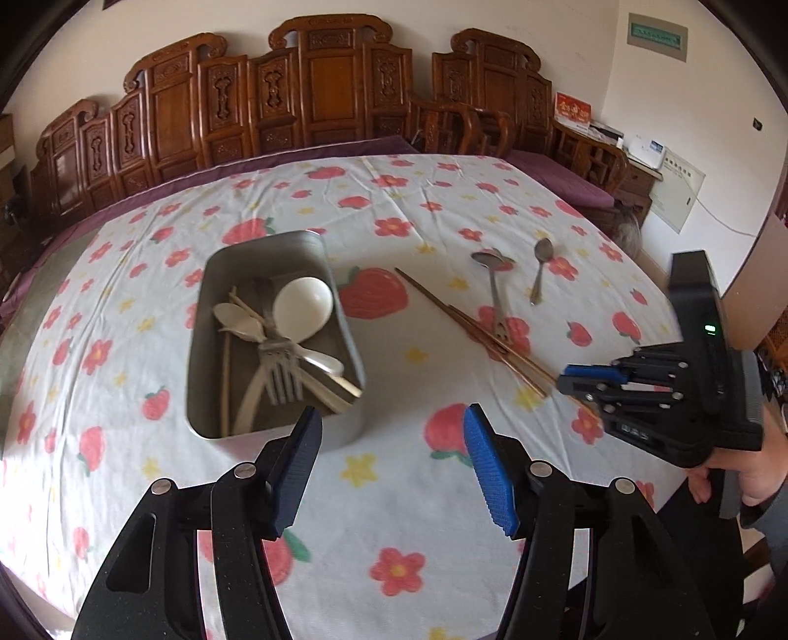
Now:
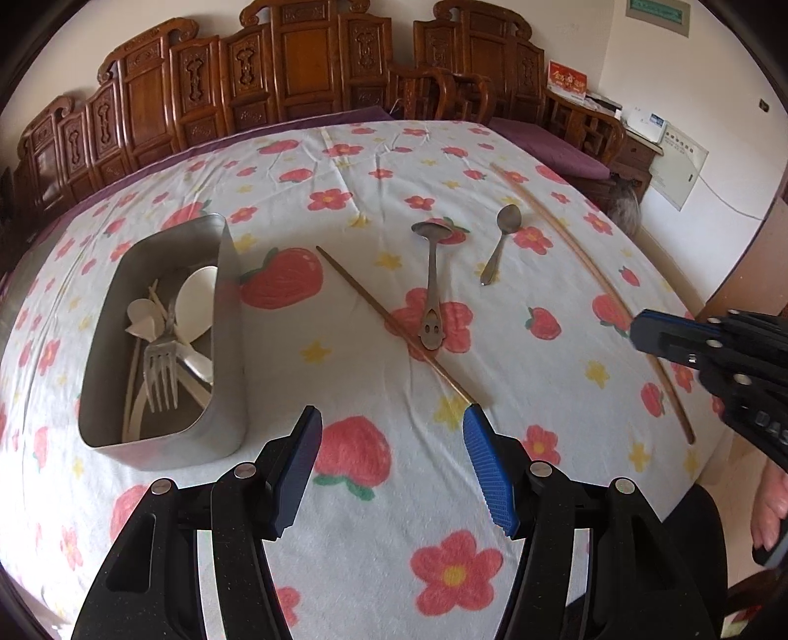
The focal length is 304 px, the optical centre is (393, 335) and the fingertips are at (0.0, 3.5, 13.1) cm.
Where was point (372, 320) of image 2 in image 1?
[456, 330]
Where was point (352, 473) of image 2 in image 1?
[461, 448]
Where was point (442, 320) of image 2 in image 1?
[508, 331]
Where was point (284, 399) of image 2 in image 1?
[395, 392]
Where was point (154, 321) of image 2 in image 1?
[259, 323]
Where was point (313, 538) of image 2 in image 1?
[434, 503]
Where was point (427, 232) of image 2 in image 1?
[484, 261]
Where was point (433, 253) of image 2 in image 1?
[493, 279]
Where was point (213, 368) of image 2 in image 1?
[347, 363]
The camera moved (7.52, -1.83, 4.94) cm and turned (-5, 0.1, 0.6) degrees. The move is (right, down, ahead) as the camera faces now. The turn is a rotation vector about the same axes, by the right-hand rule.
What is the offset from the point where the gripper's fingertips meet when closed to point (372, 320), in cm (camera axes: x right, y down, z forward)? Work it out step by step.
In image 1: (456, 330)
Lens distortion: small
Without the rotation = (456, 330) rotated by (5, -0.1, -0.6) degrees = (456, 303)
Shift in x = 456 - 372 = 84 px
Pixels from centre = 456 - 393 = 63 px
Depth = (focal length * move right - pixels from centre * move ahead) / shift = (304 * 7.52 - 63 * 4.94) / 84 = (2286.08 - 311.22) / 84 = 1974.86 / 84 = 23.5 cm
Right of the camera = (x - centre x) * depth / focal length = (372 - 393) * 23.5 / 304 = -1.6 cm
Down from the camera = (y - centre y) * depth / focal length = (320 - 335) * 23.5 / 304 = -1.2 cm
Offset = (right, down, depth) - fingertips = (-1.6, -1.2, 23.5) - (0.0, 3.5, 13.1) = (-1.6, -4.7, 10.4) cm
Between the fingers? no
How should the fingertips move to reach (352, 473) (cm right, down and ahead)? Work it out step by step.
In image 1: (461, 448)
Lens distortion: too large to triangulate
Depth by eye: about 16.7 cm
Right of the camera: about -2.5 cm
Down from the camera: about 8.3 cm
Offset = (right, down, depth) - fingertips = (-2.5, 8.3, 16.7) - (0.0, 3.5, 13.1) = (-2.5, 4.8, 3.6) cm
Between the fingers? no
